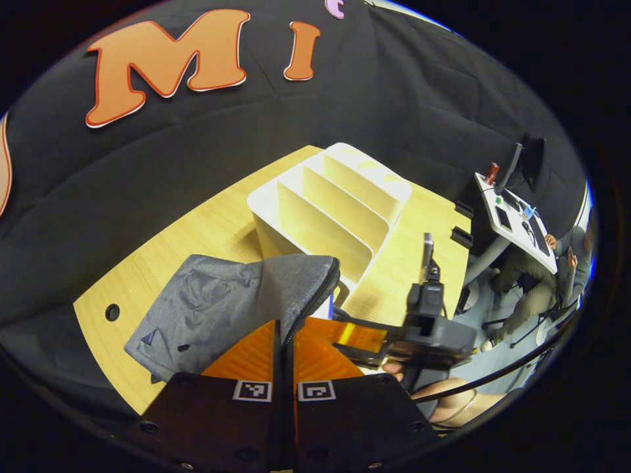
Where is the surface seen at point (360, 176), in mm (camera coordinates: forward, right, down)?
(498, 116, -168)

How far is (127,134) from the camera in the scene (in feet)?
0.797

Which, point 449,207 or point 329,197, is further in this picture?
point 449,207

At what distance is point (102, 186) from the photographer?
259 mm

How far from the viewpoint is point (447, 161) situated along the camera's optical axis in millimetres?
762

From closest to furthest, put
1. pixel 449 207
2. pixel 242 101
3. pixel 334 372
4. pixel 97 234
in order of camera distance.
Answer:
pixel 334 372 → pixel 97 234 → pixel 242 101 → pixel 449 207

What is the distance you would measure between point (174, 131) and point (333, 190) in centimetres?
40.4

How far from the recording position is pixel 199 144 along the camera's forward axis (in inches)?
17.30

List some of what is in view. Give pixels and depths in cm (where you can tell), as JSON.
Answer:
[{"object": "wooden table", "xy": [174, 250], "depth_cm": 47.6}, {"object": "grey schoolbag", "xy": [213, 306]}, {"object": "white desk", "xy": [514, 217]}, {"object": "cream bookshelf", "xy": [328, 207]}]

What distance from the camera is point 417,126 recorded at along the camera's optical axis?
74.9cm

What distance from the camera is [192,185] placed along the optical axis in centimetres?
51.6

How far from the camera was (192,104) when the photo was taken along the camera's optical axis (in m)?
0.325

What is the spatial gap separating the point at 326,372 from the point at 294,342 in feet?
0.116

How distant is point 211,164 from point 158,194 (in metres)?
0.187

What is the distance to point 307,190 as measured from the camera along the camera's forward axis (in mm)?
490

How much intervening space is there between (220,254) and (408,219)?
1.910ft

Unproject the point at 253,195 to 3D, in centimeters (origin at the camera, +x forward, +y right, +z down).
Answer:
(36.7, -11.2, -8.7)

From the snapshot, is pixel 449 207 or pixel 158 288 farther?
pixel 449 207
